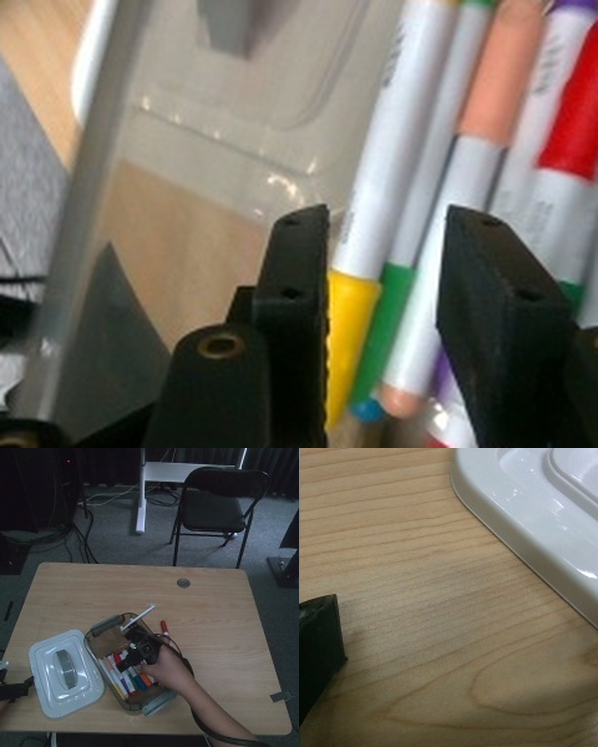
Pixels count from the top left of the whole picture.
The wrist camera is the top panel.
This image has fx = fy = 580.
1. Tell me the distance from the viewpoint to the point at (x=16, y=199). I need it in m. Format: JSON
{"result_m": 1.277}
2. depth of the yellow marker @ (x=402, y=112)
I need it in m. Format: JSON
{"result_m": 0.175}
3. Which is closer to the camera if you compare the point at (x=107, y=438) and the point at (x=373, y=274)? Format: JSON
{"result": "point at (x=107, y=438)"}
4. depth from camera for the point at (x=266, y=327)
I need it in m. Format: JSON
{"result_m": 0.075}
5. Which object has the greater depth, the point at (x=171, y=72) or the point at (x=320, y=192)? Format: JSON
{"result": "point at (x=171, y=72)"}
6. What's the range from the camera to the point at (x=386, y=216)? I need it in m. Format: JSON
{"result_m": 0.176}
